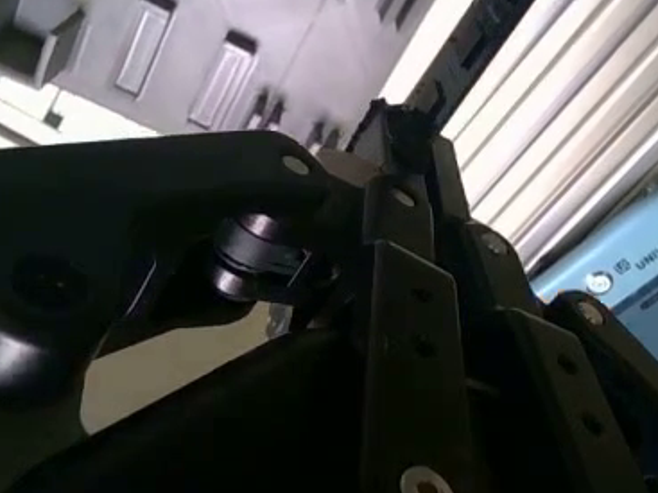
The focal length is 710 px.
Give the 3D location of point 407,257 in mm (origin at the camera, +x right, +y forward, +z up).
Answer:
(11, 99, -1)

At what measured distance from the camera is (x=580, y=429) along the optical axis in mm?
79

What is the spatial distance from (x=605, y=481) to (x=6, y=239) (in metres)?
0.07

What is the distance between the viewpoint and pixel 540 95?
15.64 inches

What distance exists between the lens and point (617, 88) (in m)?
0.39

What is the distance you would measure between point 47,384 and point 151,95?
0.35 meters

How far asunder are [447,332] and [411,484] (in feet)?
0.09

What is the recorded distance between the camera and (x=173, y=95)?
1.308 feet

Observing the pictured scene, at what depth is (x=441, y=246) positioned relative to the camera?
12.6 centimetres

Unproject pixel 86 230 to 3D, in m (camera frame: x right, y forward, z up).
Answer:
(-0.026, 0.080, 0.002)

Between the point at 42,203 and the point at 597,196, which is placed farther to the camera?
the point at 597,196

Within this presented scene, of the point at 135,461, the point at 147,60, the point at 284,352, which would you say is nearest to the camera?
the point at 135,461

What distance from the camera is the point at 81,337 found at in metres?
0.07

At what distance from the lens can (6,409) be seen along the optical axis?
0.07 meters

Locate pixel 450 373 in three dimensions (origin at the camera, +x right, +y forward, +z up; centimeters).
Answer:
(1.4, 8.2, -1.5)

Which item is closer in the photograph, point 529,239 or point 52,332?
point 52,332

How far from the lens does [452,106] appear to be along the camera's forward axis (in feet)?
0.48

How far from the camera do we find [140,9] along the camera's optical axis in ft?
1.20

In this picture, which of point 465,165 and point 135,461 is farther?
point 465,165

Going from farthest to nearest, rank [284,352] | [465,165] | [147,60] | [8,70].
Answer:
[465,165]
[147,60]
[8,70]
[284,352]

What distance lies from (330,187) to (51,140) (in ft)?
1.18

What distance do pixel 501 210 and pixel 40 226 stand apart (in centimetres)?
39.0

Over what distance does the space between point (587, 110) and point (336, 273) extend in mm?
339
